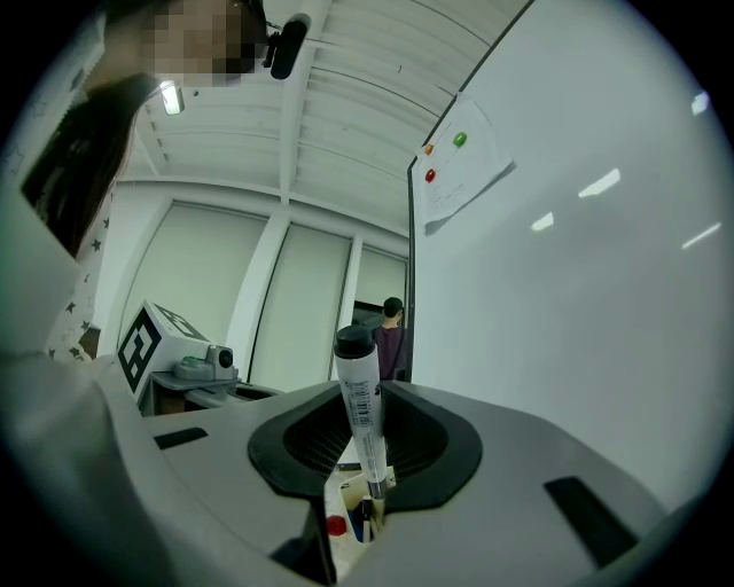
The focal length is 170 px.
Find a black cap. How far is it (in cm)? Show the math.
Pixel: (356, 343)
Edges: (335, 342), (373, 342)
Size in the image = 373 - 335 = 38 px
Actual size ~ 1.6 cm
Distance from the camera = focal length * actual size / size in the image = 170 * 1.6 / 38 = 7.2 cm
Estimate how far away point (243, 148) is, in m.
1.12
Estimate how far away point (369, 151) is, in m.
1.24
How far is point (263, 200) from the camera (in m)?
1.50
